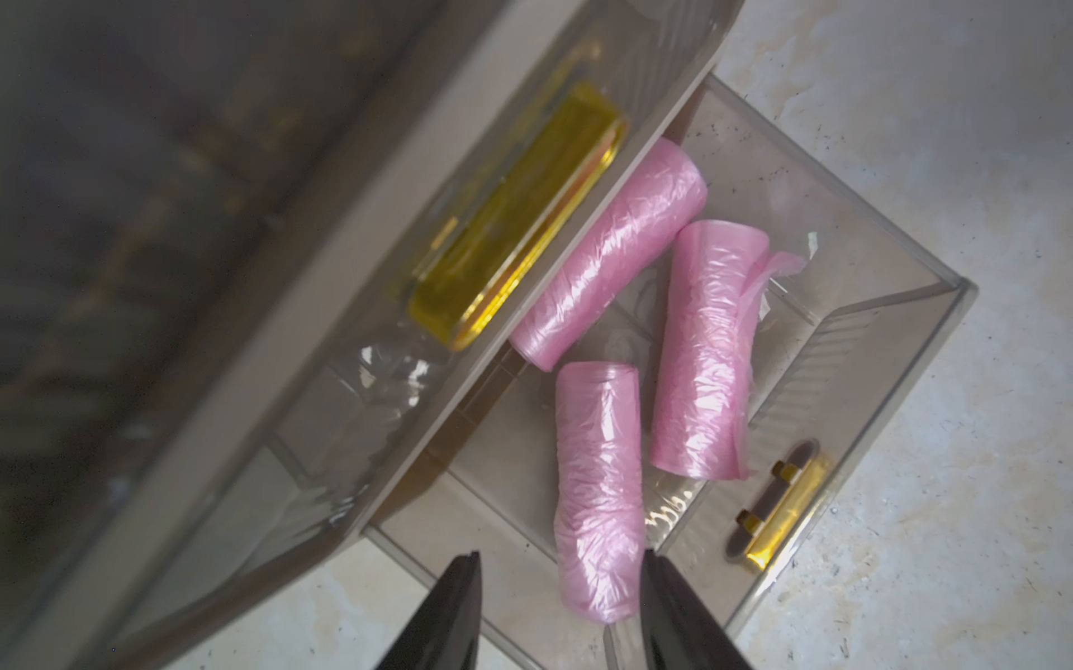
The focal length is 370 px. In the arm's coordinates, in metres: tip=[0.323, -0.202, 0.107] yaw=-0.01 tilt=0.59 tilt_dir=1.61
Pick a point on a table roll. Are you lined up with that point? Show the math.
Table roll: pixel (598, 396)
Spot straight below the gripper: (554, 508)
Offset right in the picture: about 0.018 m
Offset up in the picture: about 0.041 m
Picture right, in the arm's axes = (cos(yaw), sin(yaw)) = (cos(-0.01), sin(-0.01)) = (1.000, -0.010)
Picture up, in the arm's axes = (-sin(yaw), cos(yaw)) = (0.010, 1.000)
Move = offset right * picture right + offset up * picture up = 0.018 * (1.000, -0.010) + 0.041 * (0.010, 1.000) = (0.018, 0.041) m
Target = tip + move = (0.323, -0.202) + (0.018, 0.041) = (0.341, -0.161) m
Distance to move = sqrt(0.018^2 + 0.041^2) = 0.045 m
Lined up (within 0.02 m)? 0.045 >= 0.02, so no
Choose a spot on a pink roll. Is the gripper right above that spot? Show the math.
Pink roll: pixel (657, 203)
Spot straight below the gripper: (554, 508)
Offset right in the picture: about 0.042 m
Offset up in the picture: about 0.111 m
Picture right, in the arm's axes = (cos(yaw), sin(yaw)) = (cos(-0.01), sin(-0.01)) = (1.000, -0.010)
Picture up, in the arm's axes = (-sin(yaw), cos(yaw)) = (0.010, 1.000)
Move = offset right * picture right + offset up * picture up = 0.042 * (1.000, -0.010) + 0.111 * (0.010, 1.000) = (0.043, 0.111) m
Target = tip + move = (0.323, -0.202) + (0.043, 0.111) = (0.366, -0.091) m
Distance to move = sqrt(0.043^2 + 0.111^2) = 0.119 m
Lined up (within 0.02 m)? 0.119 >= 0.02, so no
